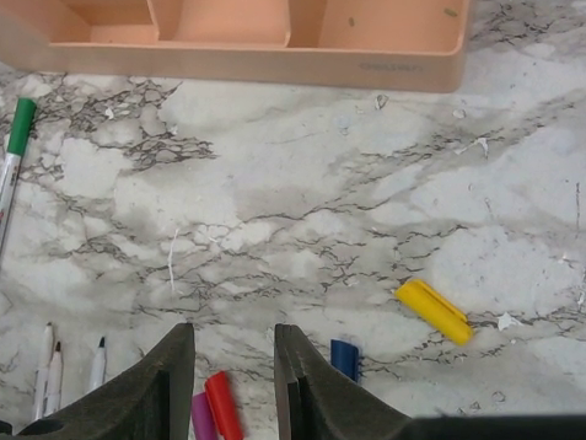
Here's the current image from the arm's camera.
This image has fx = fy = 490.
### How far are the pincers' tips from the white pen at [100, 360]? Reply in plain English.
Measured from the fingertips, the white pen at [100, 360] is 20.3 centimetres away.

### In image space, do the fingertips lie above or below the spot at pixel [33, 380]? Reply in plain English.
The fingertips appear above the spot at pixel [33, 380] in the shot.

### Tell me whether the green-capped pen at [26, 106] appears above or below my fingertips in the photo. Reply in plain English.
In the photo, the green-capped pen at [26, 106] is above the fingertips.

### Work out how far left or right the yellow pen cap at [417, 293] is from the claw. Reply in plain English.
To be in line with the yellow pen cap at [417, 293], the fingertips should slide 8.8 centimetres to the right.

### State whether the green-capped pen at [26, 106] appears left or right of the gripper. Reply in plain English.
Aligning the TCP with the green-capped pen at [26, 106] requires a shift to the left.

